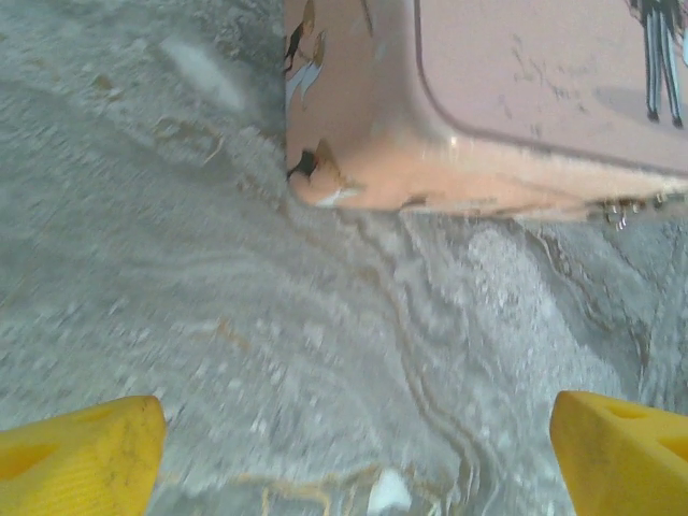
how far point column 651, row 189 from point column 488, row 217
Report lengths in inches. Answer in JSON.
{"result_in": 3.1}
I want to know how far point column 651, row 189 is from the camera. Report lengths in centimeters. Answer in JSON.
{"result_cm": 14.1}
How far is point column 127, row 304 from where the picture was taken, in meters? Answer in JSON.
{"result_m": 0.135}
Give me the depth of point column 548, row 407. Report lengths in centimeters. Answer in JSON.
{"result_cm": 22.4}
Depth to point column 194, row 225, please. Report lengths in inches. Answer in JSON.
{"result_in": 5.8}
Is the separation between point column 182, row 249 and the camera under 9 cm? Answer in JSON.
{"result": false}
